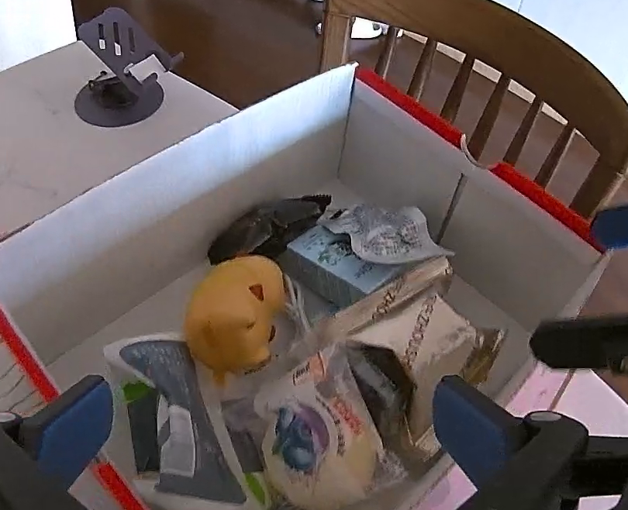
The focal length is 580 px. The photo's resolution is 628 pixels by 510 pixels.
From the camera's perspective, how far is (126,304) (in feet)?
1.183

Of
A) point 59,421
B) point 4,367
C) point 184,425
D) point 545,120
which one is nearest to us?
point 59,421

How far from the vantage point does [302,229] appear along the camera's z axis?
1.251ft

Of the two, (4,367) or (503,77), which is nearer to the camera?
(4,367)

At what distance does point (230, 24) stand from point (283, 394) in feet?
6.659

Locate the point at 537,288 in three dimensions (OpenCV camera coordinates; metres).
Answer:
(0.148, 0.022, 0.365)

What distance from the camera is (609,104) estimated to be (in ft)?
1.936

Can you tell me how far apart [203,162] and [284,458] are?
17.5cm

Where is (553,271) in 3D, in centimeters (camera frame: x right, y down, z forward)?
(15.2, 1.1, 34.6)

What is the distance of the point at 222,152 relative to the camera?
0.342 m

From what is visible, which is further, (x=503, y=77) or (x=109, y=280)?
(x=503, y=77)

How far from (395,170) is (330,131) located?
5.5 centimetres

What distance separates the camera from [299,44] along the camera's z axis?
201.0cm

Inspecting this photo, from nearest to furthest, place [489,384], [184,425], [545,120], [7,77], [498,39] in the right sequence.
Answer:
1. [184,425]
2. [489,384]
3. [7,77]
4. [498,39]
5. [545,120]

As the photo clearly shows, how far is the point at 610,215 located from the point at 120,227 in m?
0.251

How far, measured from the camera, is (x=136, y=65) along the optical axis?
458mm

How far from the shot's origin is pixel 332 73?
1.220 ft

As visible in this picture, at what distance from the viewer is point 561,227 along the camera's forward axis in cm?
32.6

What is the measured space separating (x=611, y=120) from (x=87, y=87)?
0.563 metres

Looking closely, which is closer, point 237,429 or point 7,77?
point 237,429

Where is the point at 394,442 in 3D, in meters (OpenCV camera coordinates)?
(0.044, 0.100, 0.299)

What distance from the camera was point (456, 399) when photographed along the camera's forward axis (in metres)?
0.127

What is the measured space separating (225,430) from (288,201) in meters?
0.165
